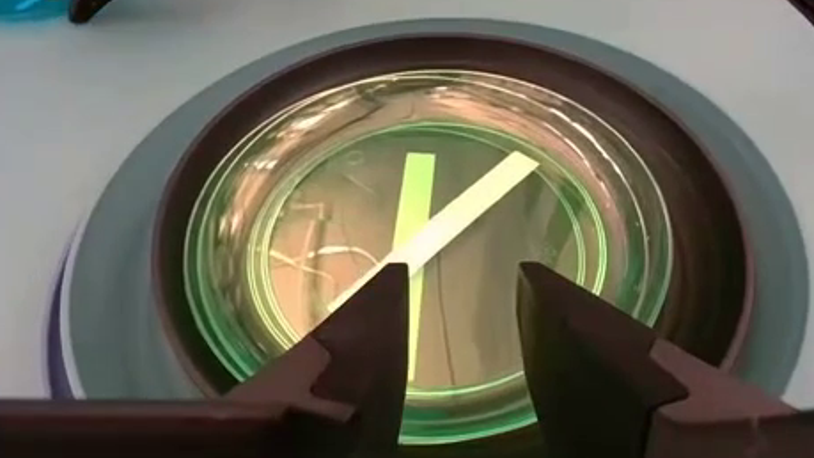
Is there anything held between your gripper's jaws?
No, nothing appears to be held
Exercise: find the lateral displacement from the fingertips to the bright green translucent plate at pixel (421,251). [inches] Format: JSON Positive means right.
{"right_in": -0.2}
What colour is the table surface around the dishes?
White or light grey
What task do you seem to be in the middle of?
Stacking or unstacking dishes
